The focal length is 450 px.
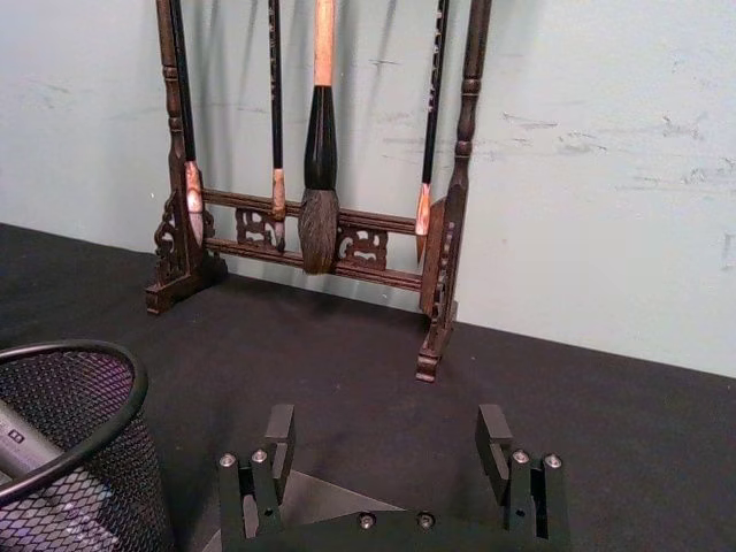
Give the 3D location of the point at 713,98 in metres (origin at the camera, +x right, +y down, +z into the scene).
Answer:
(0.229, -0.117, 0.295)

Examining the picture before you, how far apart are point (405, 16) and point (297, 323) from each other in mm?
265

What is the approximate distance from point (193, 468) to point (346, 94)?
30.5 cm

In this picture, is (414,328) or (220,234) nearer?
(414,328)

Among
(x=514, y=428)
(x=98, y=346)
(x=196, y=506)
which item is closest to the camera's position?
(x=98, y=346)

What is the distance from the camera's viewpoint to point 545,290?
378mm

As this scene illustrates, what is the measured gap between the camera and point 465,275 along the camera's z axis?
0.40 meters

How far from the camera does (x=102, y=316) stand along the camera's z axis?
15.72 inches

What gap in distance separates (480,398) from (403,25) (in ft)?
0.94

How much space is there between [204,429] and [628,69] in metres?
0.37

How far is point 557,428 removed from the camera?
0.29m

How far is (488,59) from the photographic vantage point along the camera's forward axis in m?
0.34

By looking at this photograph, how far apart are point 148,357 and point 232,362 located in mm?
65

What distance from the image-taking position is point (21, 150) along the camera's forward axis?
0.57 meters

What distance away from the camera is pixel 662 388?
13.05 inches

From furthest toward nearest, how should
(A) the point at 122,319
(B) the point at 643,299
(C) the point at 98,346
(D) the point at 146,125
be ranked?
(D) the point at 146,125 > (A) the point at 122,319 > (B) the point at 643,299 > (C) the point at 98,346

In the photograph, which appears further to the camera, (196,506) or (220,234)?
(220,234)

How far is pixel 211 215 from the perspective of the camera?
1.488 feet

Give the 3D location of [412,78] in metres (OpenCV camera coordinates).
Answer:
(0.038, -0.158, 0.361)

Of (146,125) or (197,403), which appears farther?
(146,125)

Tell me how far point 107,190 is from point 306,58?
1.017 feet

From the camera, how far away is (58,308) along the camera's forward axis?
1.342 ft

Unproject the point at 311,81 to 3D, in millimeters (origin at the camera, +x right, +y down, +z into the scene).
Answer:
(-47, -170, 392)
